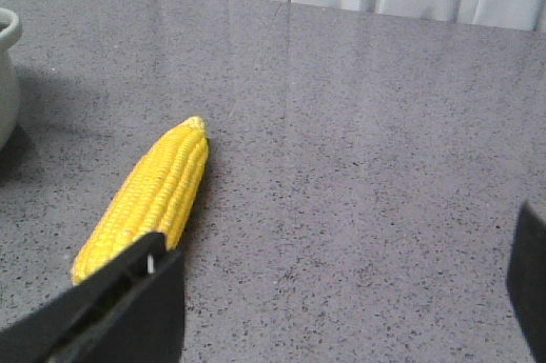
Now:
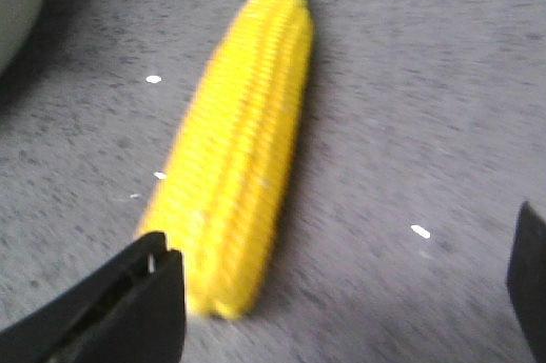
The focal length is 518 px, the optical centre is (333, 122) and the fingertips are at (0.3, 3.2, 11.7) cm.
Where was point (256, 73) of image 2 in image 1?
[169, 165]
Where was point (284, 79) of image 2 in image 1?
[187, 171]
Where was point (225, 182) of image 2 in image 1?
[143, 219]
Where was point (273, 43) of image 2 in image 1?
[182, 151]
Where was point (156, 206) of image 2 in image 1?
[88, 247]
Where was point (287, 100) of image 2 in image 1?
[188, 184]
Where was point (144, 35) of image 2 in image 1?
[83, 161]
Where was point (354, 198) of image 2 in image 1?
[230, 253]
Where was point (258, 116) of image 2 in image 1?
[169, 187]
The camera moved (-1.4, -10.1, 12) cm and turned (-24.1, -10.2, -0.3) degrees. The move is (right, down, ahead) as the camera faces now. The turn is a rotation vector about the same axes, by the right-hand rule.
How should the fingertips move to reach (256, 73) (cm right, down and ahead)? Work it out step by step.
Match in image 1: (169, 165)
Lens distortion: small
With the camera's turn undone = (169, 165) rotated by (24.1, 10.2, 0.3) degrees = (261, -58)
Shift in y = -58 - 73 = -131 px
Pixels from centre = -58 - 122 = -180 px
Depth = (focal length × move down - pixels from centre × move ahead) / shift = (518 × (-10.1) - (-180) × 12) / (-131) = (-5231.8 - (-2160)) / (-131) = -3071.8 / (-131) = 23.4 cm
Right of the camera = (x - centre x) × depth / focal length = (256 - 333) × 23.4 / 518 = -3.5 cm
Down from the camera = (y - centre y) × depth / focal length = (73 - 122) × 23.4 / 518 = -2.2 cm
Offset = (right, down, depth) - fingertips = (-3.5, -2.2, 23.4) - (0.3, 3.2, 11.7) = (-3.8, -5.4, 11.7) cm
Is that point where the fingertips would close? no
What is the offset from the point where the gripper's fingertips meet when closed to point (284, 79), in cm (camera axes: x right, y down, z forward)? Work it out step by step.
Match in image 1: (187, 171)
Lens distortion: small
With the camera's turn undone = (187, 171) rotated by (24.1, 10.2, 0.3) degrees = (280, -52)
Shift in y = -52 - 79 = -131 px
Pixels from centre = -52 - 122 = -174 px
Depth = (focal length × move down - pixels from centre × move ahead) / shift = (518 × (-10.1) - (-174) × 12) / (-131) = (-5231.8 - (-2088)) / (-131) = -3143.8 / (-131) = 24.0 cm
Right of the camera = (x - centre x) × depth / focal length = (284 - 333) × 24.0 / 518 = -2.3 cm
Down from the camera = (y - centre y) × depth / focal length = (79 - 122) × 24.0 / 518 = -2.0 cm
Offset = (right, down, depth) - fingertips = (-2.3, -2.0, 24.0) - (0.3, 3.2, 11.7) = (-2.6, -5.2, 12.3) cm
Is that point where the fingertips would close? no
